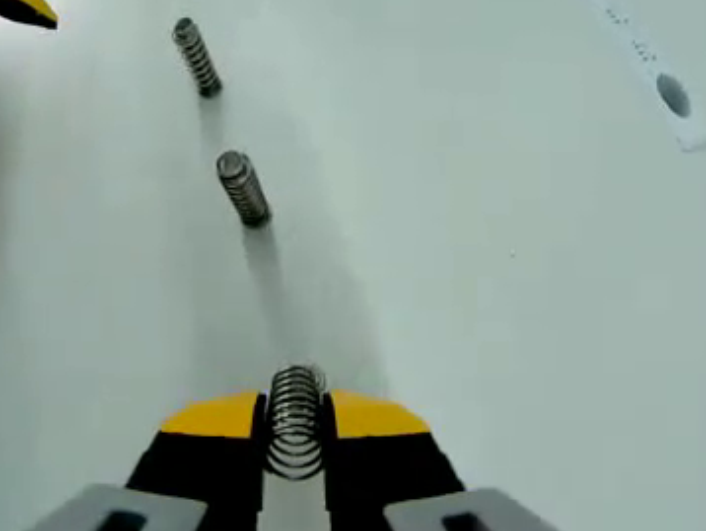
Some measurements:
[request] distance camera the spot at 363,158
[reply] 0.220 m
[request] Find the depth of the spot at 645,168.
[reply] 0.225 m
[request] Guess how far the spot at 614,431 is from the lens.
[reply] 0.185 m
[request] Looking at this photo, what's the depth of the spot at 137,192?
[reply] 0.211 m
